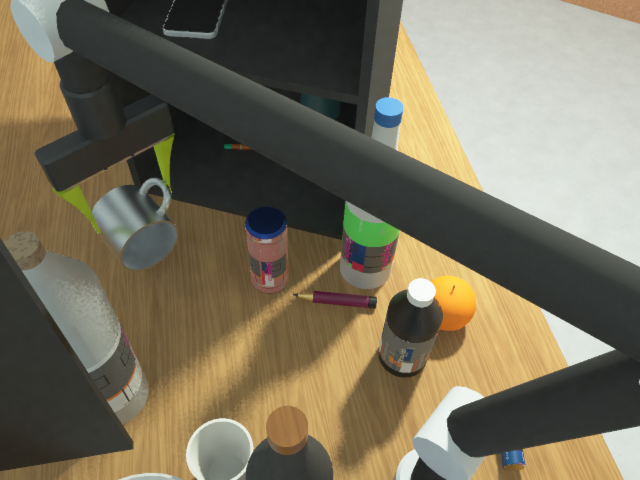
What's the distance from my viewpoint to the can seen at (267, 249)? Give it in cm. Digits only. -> 75.8
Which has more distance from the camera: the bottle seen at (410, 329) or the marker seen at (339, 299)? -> marker
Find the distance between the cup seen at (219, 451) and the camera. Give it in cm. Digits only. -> 69.2
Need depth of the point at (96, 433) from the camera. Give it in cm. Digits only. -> 58.1
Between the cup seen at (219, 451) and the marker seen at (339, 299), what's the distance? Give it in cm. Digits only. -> 25.4
